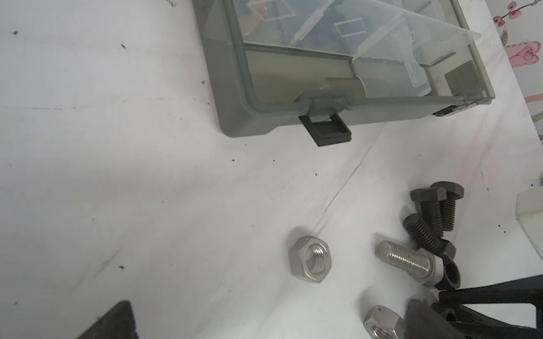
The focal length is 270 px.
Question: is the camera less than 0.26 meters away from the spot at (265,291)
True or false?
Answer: true

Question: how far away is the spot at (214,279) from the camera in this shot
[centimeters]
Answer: It's about 14.8 centimeters away.

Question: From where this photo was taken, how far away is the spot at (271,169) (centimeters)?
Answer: I'd say 18.3 centimeters.

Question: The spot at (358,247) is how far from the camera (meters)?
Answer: 0.206 meters, roughly.

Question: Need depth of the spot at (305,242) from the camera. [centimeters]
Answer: Roughly 17.1 centimeters.

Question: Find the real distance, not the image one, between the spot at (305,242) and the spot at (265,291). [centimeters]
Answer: Best guess: 3.6 centimeters.

